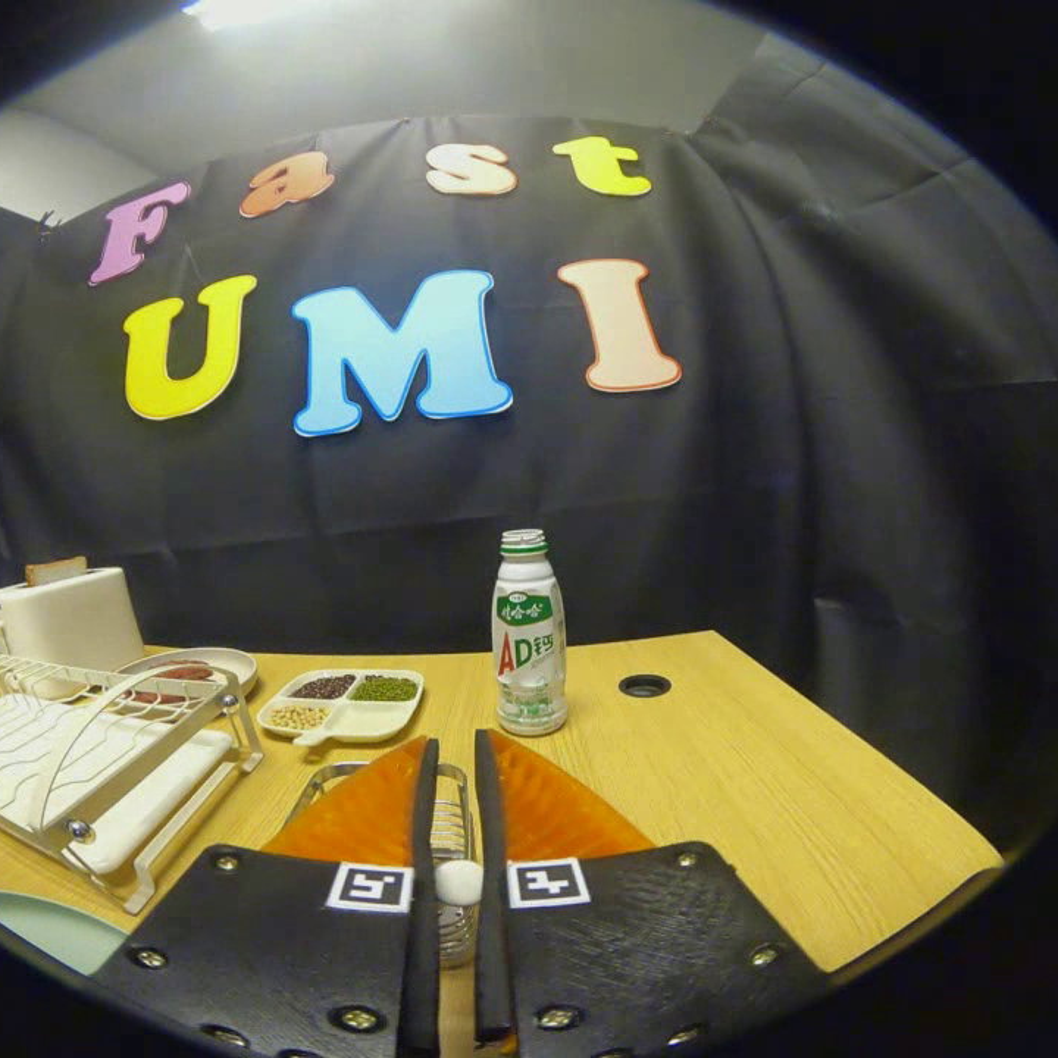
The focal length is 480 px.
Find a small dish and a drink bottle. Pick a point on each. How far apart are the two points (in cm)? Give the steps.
Small dish: pixel (193, 672), depth: about 51.8 cm
Drink bottle: pixel (528, 635), depth: about 36.4 cm
Offset in the image plane: about 40.1 cm
Depth offset = 51.8 - 36.4 = 15.4 cm
Straight-line distance = sqrt(offset in the image plane^2 + depth offset^2) = sqrt(40.1^2 + 15.4^2) = 43.0 cm
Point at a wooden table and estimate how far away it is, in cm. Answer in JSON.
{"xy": [758, 794], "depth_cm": 23.9}
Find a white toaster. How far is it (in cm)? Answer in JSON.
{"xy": [65, 617], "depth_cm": 42.7}
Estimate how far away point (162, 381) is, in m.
0.698
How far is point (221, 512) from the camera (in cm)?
71.3
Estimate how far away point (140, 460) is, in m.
0.710
